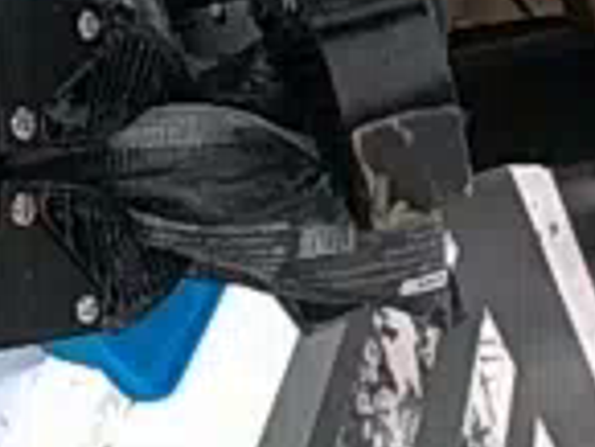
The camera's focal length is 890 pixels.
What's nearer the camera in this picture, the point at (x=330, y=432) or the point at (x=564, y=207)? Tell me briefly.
Looks like the point at (x=330, y=432).
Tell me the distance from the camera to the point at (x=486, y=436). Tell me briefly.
About 10.8 feet.
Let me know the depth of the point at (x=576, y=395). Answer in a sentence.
That's 14.8 feet.
